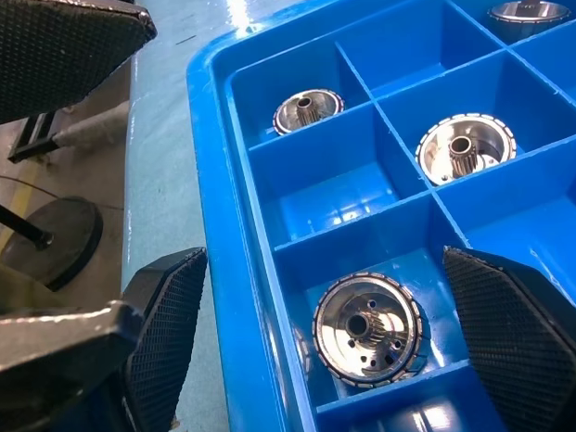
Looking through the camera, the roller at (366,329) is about 12 centimetres away.
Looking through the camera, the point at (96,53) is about 9 centimetres away.
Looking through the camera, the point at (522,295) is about 7 centimetres away.
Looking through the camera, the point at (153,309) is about 7 centimetres away.
